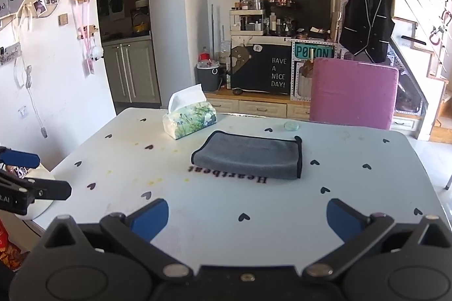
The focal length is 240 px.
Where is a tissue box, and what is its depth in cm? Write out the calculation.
Position in the image: (197, 116)
Endpoints: (164, 129), (214, 109)
Size in the image = √((214 - 164)² + (129 - 109)²) = 54 px
Actual size ≈ 19.1 cm
Distance from the camera = focal length · actual size / size in the image = 240 · 19.1 / 54 = 84.9 cm
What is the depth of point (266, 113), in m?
2.44
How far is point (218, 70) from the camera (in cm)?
251.2
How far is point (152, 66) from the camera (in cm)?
249.4
